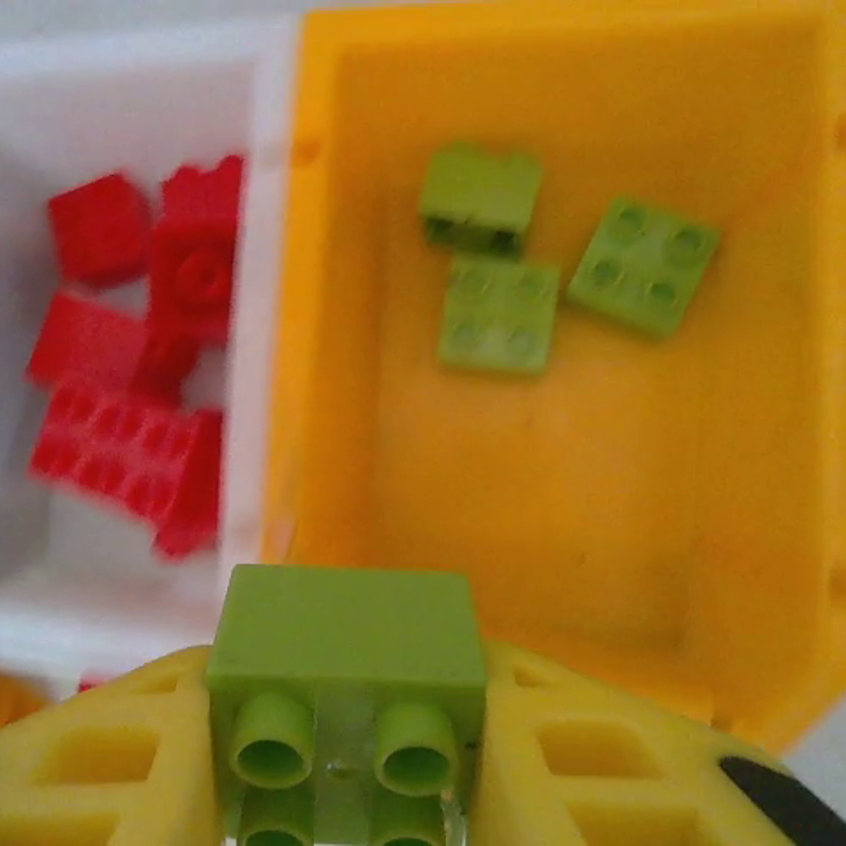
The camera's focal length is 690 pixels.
Would placing the red lego @ x=101, y=219 require more free space than placing the white bin @ x=18, y=573? Return JSON.
=> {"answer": "no"}
Would the left-right distance between the red lego @ x=101, y=219 and the green brick @ x=642, y=268 start shrinking if the red lego @ x=101, y=219 rolled toward the right of the picture? Return JSON.
=> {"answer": "yes"}
To find the green brick @ x=642, y=268 in a copy of this photo rotated 180 degrees, should you look on the right or left? Return JSON.
=> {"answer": "left"}
Which image direction, right or left, takes a centred tool away from the white bin @ x=18, y=573? Return JSON.
=> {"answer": "right"}
Which side of the red lego @ x=101, y=219 do I nudge, right or left, so it ends up farther from the middle of the image? Return JSON.
=> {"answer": "right"}
If a lidar swept both from the same distance, which of the red lego @ x=101, y=219 or the white bin @ x=18, y=573 would it hit with fewer beams? Return JSON.
=> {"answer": "the red lego"}
